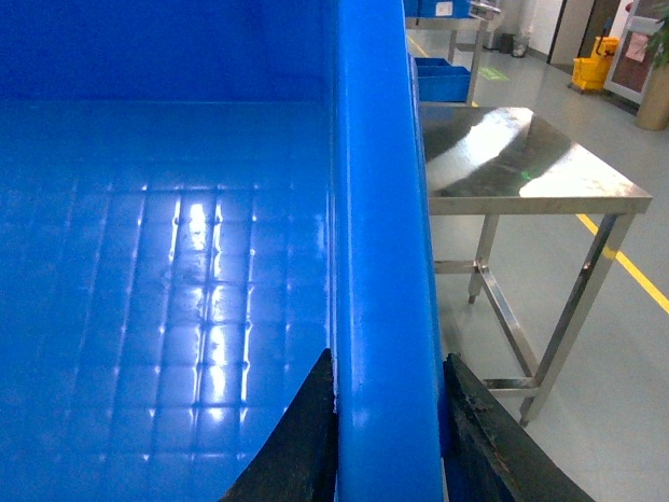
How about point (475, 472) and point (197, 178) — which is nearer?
point (475, 472)

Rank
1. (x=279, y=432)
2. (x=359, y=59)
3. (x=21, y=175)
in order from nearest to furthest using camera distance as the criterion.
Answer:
(x=279, y=432)
(x=359, y=59)
(x=21, y=175)

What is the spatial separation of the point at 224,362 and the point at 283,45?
0.616 feet

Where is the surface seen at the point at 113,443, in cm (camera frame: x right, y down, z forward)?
(-10.9, 9.5, 21.3)

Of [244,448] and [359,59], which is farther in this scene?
[244,448]

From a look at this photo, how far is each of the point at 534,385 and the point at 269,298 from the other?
1149 millimetres

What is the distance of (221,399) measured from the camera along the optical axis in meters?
0.22

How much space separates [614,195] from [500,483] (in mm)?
958

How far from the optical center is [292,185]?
267mm

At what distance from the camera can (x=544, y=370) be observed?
3.726ft

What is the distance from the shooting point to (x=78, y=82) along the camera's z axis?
11.34 inches

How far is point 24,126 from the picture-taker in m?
0.29

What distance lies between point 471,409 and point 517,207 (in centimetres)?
84.5

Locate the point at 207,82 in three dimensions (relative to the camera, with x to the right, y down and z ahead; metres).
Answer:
(-0.082, -0.109, 0.283)

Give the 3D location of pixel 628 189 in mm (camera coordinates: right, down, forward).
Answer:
(598, -126, 863)

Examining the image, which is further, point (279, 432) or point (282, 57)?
point (282, 57)

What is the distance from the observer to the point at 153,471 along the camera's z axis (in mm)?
206

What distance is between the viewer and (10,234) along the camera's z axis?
26.0cm

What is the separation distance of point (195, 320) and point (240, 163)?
99mm

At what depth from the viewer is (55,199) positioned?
26.4 cm

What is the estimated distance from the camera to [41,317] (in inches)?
9.24

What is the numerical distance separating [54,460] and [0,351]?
6.7cm

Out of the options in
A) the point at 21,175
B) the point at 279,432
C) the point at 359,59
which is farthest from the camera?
the point at 21,175
